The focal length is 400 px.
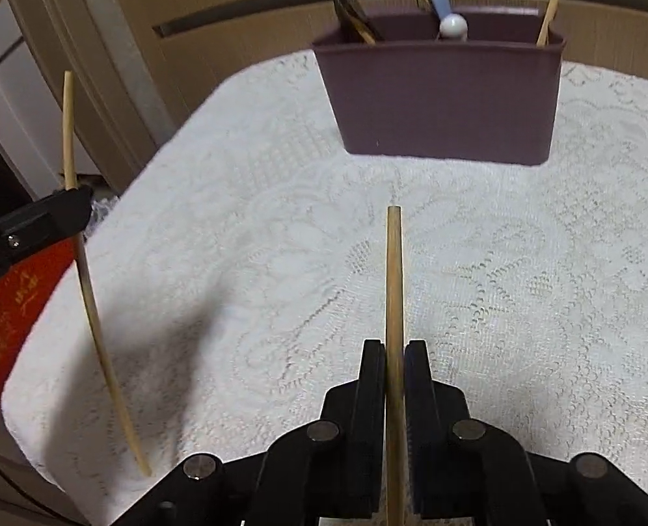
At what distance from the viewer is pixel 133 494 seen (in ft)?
0.683

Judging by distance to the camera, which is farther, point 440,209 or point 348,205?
point 348,205

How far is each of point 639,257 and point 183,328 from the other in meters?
0.323

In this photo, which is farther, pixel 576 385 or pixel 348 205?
pixel 348 205

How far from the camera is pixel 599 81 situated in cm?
31.6

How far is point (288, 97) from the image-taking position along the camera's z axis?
451 mm

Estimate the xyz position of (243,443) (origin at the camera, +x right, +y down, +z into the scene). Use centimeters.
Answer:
(-5.0, 10.4, 21.5)

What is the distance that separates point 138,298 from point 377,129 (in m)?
0.245

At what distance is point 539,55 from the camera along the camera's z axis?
20.8 centimetres

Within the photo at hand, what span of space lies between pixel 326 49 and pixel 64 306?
342 mm

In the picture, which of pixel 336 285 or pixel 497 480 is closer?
pixel 497 480

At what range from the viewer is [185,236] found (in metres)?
0.346

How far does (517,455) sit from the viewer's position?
0.065 m

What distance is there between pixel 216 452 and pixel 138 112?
636 millimetres

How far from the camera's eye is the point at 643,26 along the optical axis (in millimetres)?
261

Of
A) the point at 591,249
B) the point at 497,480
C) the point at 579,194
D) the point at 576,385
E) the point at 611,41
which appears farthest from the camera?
the point at 611,41

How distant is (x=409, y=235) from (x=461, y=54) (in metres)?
0.132

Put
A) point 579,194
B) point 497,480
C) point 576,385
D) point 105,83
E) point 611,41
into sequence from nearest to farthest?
point 497,480
point 576,385
point 579,194
point 611,41
point 105,83

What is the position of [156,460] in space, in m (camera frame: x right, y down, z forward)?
(-0.113, 0.126, 0.221)

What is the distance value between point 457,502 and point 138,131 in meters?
0.751

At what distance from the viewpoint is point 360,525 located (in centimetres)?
16.9

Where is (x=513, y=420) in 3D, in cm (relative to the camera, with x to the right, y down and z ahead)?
(9.4, 8.3, 17.8)

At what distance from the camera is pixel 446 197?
28.5 cm
